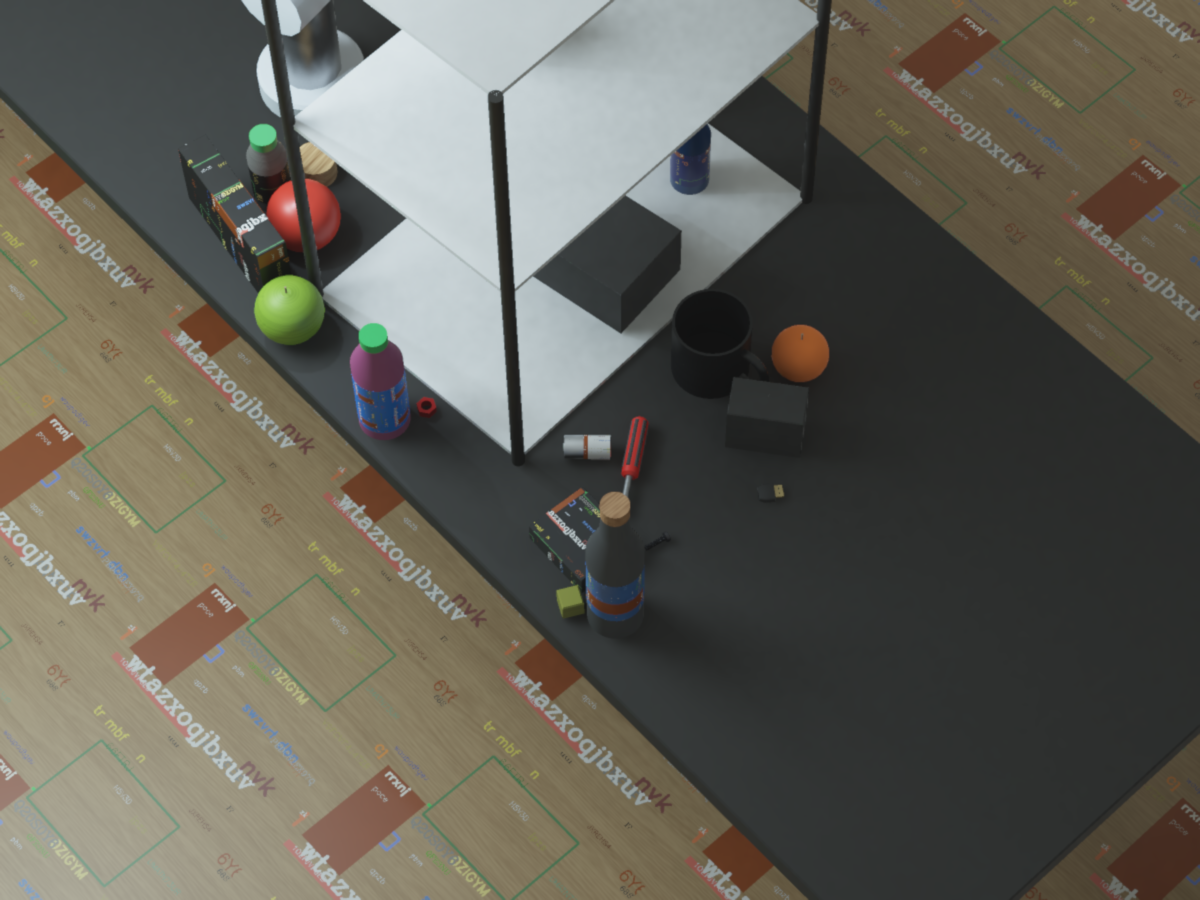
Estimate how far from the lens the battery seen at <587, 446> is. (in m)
3.05m.
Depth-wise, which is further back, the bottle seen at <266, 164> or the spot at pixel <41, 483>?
The spot at pixel <41, 483>.
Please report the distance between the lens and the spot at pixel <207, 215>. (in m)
3.21m.
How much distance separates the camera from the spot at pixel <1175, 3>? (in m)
4.28m.
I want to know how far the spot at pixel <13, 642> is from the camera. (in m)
3.74m.
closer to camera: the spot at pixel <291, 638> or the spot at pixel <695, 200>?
The spot at pixel <695, 200>.
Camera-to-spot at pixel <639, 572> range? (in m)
2.86m.
